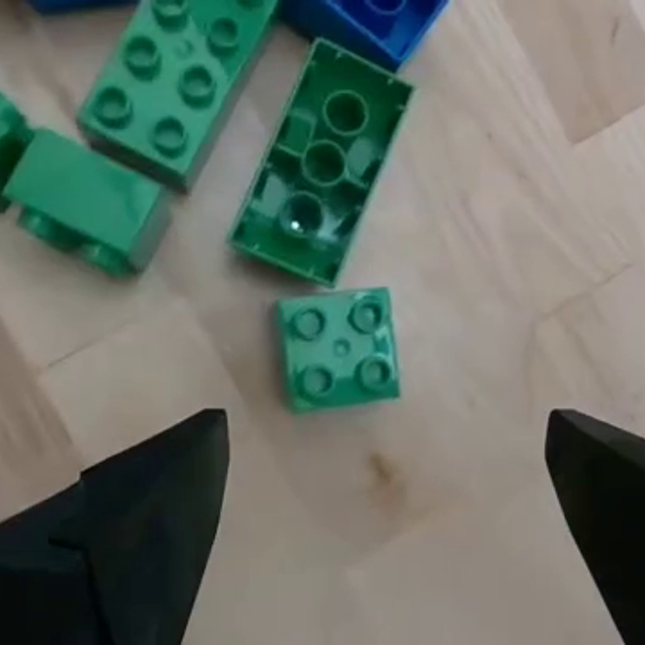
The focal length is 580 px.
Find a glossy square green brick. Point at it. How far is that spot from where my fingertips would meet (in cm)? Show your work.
Where the fingertips would meet: pixel (395, 423), depth ≈ 10.9 cm
Glossy square green brick: pixel (337, 328), depth ≈ 16.1 cm
Forward = object depth - fingertip depth = 16.1 - 10.9 = 5.2 cm
Right of the fingertips ≈ -1.1 cm
Down from the fingertips ≈ -1.7 cm
Total distance = √(forward² + right² + down²) = √(5.2² + (-1.1)² + (-1.7)²) = 5.6 cm
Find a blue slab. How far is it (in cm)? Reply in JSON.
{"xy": [380, 29], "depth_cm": 16.9}
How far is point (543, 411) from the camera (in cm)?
19.3
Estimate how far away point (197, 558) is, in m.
0.090
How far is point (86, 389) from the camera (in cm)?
16.5
